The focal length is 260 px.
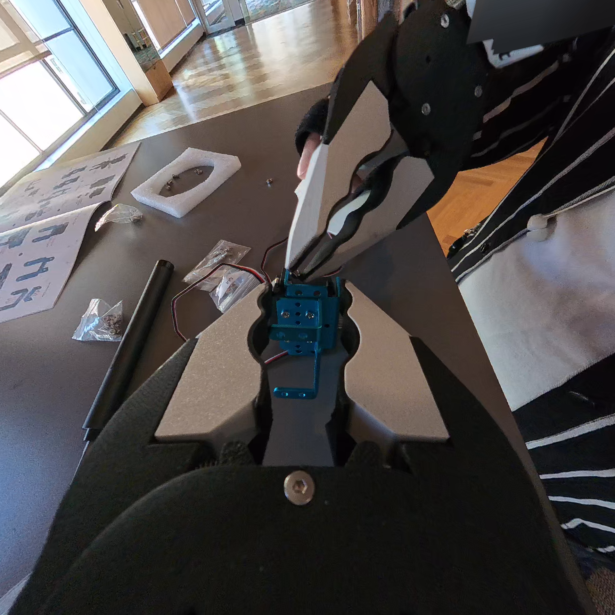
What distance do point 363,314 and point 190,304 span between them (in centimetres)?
18.2

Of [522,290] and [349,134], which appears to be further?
[522,290]

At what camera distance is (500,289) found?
9.22 inches

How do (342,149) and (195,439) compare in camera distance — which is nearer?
(195,439)

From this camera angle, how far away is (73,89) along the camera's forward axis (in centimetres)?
389.2

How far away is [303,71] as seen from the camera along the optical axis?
362.6 cm

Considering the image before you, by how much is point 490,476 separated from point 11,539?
264 millimetres

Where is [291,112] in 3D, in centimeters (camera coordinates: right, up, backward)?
(-2.6, 32.3, -42.8)

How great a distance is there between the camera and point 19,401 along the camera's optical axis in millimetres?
217

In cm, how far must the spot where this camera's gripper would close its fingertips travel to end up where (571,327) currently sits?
19.0

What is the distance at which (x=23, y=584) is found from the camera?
13.0 centimetres

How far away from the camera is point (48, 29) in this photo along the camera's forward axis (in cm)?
360.9

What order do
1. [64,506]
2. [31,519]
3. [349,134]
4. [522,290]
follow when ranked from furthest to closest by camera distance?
1. [522,290]
2. [31,519]
3. [349,134]
4. [64,506]

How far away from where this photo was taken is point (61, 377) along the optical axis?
0.221 m

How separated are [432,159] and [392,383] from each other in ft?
0.475

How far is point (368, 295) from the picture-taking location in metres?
0.196

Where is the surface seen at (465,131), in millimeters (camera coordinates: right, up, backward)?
(94, 105, -154)

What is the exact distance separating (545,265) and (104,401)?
33.7 centimetres

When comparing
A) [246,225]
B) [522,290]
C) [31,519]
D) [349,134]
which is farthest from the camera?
[246,225]

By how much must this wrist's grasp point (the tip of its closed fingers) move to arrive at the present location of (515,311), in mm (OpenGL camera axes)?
(178, -18, -67)

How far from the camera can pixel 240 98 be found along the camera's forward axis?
11.902ft

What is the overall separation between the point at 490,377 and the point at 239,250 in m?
0.228

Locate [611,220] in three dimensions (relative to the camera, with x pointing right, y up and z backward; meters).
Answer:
(0.190, 0.054, -0.161)

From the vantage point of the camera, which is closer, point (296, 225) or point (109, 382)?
point (296, 225)

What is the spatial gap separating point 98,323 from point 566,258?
0.375m

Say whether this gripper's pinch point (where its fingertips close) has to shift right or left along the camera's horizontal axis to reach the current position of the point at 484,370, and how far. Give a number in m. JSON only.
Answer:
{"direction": "right", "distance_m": 0.103}

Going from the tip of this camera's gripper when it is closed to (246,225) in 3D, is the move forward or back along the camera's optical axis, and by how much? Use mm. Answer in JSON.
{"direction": "forward", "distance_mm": 128}
